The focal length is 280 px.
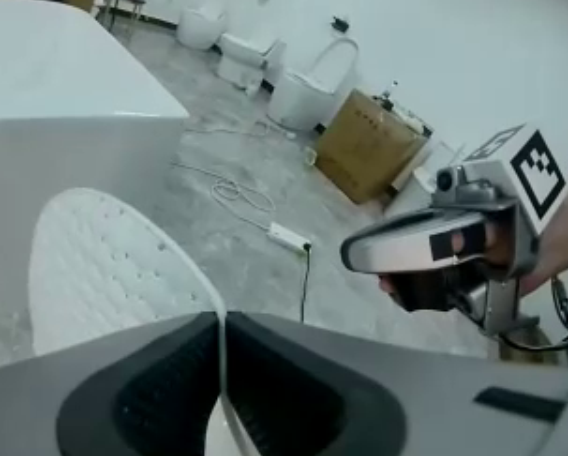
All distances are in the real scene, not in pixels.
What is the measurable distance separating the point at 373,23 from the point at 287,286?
265.5 centimetres

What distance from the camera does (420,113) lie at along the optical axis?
244.6 cm

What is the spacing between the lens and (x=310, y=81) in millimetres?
2405

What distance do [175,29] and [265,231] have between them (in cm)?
363.8

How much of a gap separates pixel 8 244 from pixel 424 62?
304.3cm

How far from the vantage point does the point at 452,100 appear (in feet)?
7.459

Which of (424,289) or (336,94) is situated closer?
(424,289)

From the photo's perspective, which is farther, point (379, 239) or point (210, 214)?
point (210, 214)

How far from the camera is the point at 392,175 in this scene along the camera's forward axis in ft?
7.077

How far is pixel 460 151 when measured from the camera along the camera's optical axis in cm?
222.5

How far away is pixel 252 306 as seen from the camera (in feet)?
3.330

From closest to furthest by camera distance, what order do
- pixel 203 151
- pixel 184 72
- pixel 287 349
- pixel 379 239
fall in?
pixel 287 349 < pixel 379 239 < pixel 203 151 < pixel 184 72

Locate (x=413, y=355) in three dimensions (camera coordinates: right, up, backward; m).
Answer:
(0.038, -0.037, -0.081)

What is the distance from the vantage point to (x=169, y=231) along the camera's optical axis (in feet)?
3.323

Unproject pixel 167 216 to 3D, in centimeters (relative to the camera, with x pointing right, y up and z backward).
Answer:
(-45.1, 3.5, -105.2)

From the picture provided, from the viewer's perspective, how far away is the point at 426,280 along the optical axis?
24.8 centimetres

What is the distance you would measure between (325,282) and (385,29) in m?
2.481
